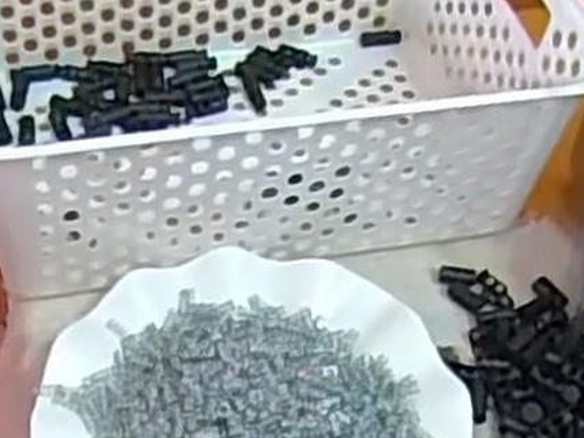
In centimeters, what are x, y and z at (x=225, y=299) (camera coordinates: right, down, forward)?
(-3.2, 3.9, 49.8)

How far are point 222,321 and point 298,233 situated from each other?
64 mm

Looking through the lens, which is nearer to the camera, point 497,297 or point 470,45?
point 497,297

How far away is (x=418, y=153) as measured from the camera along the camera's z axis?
1.607 ft

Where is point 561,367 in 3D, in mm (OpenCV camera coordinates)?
(122, 68, 483)

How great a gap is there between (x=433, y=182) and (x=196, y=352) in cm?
14.2

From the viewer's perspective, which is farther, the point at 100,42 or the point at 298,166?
the point at 100,42

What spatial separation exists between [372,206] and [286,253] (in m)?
0.048

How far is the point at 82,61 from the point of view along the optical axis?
0.617 metres

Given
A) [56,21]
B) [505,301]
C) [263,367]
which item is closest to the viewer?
[263,367]

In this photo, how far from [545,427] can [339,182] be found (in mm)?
143

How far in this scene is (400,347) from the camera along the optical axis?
48.6 cm

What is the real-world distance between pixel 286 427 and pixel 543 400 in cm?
13.0

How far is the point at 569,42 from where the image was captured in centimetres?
51.9

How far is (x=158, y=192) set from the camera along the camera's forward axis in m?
0.462

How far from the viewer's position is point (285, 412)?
0.419 metres

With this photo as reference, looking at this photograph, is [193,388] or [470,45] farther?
[470,45]

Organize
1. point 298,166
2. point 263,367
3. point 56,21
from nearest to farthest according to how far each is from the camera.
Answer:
1. point 263,367
2. point 298,166
3. point 56,21

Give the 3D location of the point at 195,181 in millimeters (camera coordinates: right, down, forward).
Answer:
(-43, -16, 462)

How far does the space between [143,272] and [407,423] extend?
0.142 m

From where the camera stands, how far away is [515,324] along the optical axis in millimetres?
516

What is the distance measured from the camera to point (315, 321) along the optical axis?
1.624ft

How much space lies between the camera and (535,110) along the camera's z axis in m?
0.491
